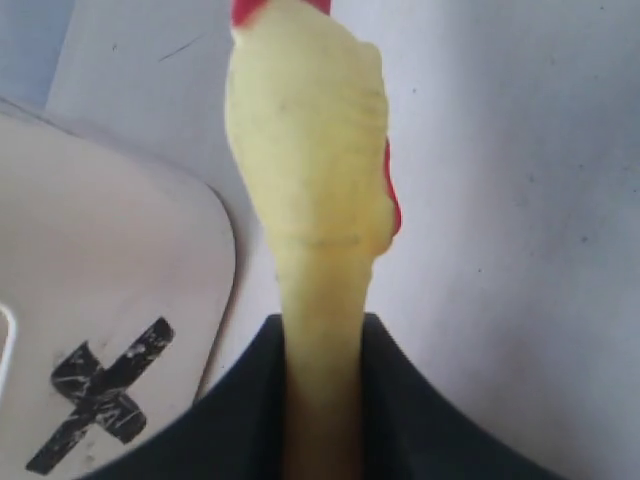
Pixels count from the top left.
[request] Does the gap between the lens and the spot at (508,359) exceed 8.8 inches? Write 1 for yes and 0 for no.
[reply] 0
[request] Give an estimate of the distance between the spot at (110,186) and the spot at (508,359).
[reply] 5.5 inches
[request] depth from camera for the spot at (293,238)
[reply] 3.9 inches
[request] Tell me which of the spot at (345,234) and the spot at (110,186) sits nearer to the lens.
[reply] The spot at (345,234)
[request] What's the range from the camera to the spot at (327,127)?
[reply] 3.8 inches
